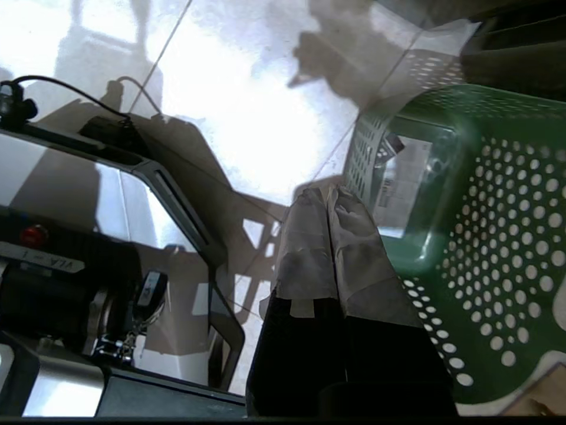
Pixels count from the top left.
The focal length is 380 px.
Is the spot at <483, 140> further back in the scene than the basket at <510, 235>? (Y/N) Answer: Y.
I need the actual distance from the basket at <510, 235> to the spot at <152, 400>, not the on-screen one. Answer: Approximately 20.8in.
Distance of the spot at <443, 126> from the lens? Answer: Approximately 26.8in.
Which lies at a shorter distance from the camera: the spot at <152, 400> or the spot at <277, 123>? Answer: The spot at <152, 400>.
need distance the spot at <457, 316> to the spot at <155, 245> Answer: Approximately 19.3in.
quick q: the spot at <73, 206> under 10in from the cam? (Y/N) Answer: N.
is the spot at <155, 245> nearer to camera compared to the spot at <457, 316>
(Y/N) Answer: Y.
